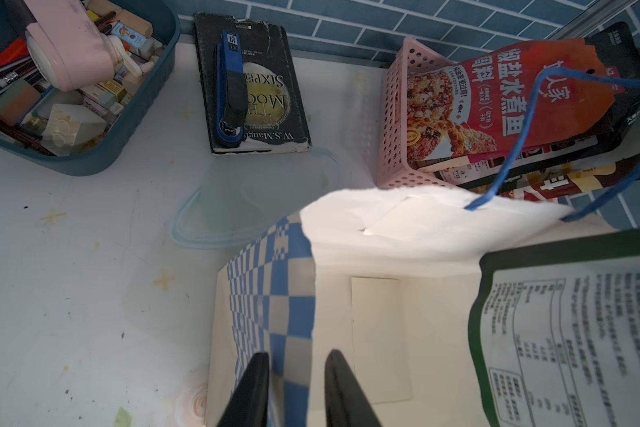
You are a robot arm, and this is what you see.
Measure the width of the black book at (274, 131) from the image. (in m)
0.150

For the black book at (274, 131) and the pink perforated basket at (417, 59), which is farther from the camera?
pink perforated basket

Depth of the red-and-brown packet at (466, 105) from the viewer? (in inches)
16.5

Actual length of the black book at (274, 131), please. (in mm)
211

